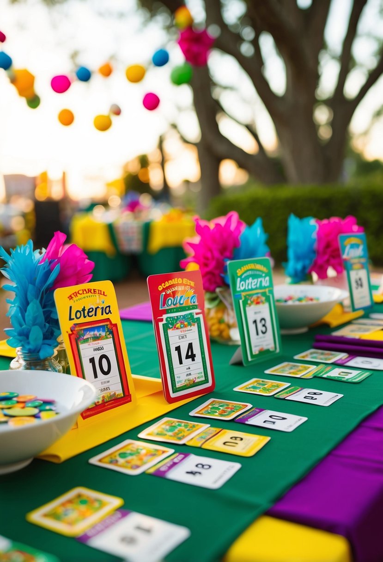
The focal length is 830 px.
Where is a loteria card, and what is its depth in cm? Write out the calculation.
Pixel: (96, 344)
Opposite edges: (80, 285), (112, 408)
Size in the image = √((112 - 80)² + (408 - 285)²) = 127 px
Actual size ≈ 16.2 cm
Depth = focal length · actual size / size in the image = 830 · 16.2 / 127 = 105.9 cm
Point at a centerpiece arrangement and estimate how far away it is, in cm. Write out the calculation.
Pixel: (215, 267)
Opposite edges: (215, 339), (228, 213)
Size in the image = √((228 - 215)² + (339 - 213)²) = 127 px
Actual size ≈ 20.6 cm
Depth = focal length · actual size / size in the image = 830 · 20.6 / 127 = 134.6 cm
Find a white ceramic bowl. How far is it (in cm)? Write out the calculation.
Pixel: (305, 309)
Opposite edges: (278, 315), (346, 291)
Size in the image = √((346 - 278)² + (315 - 291)²) = 72 px
Actual size ≈ 12.2 cm
Depth = focal length · actual size / size in the image = 830 · 12.2 / 72 = 140.6 cm
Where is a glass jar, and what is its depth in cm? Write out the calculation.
Pixel: (221, 317)
Opposite edges: (215, 289), (228, 345)
Size in the image = √((228 - 215)² + (345 - 289)²) = 57 px
Actual size ≈ 9.2 cm
Depth = focal length · actual size / size in the image = 830 · 9.2 / 57 = 134.0 cm
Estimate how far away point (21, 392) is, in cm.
99.7
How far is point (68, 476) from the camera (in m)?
0.92
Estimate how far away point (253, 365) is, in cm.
122.5
